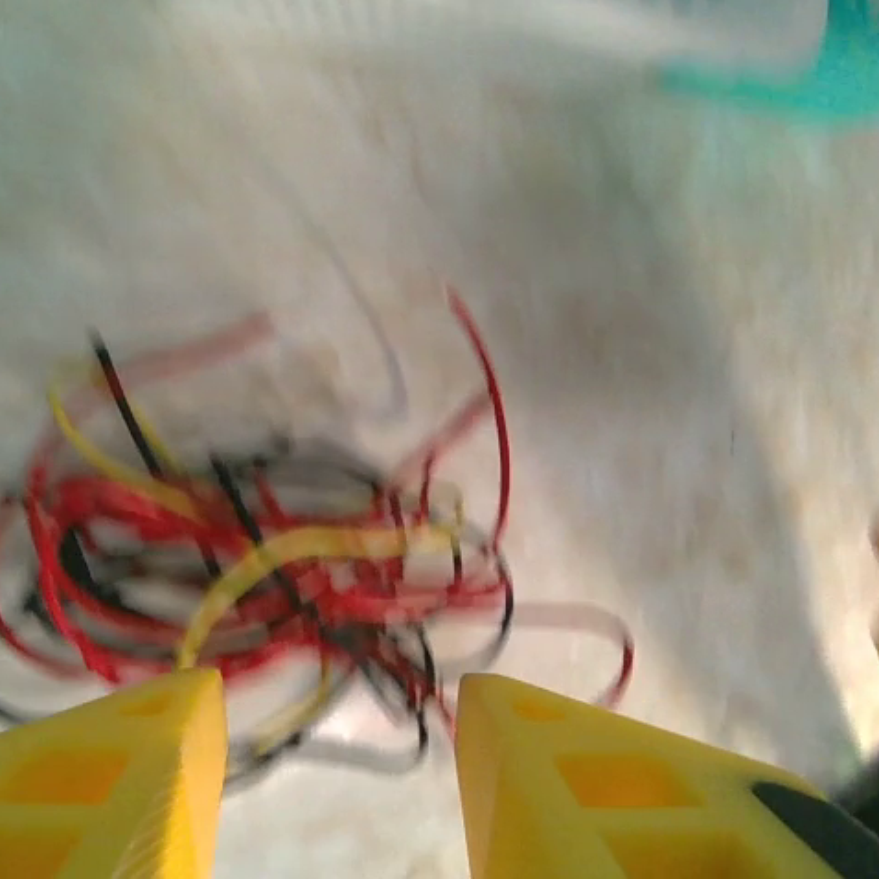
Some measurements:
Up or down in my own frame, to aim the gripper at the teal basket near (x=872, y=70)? up
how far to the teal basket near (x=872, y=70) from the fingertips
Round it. ~39 centimetres
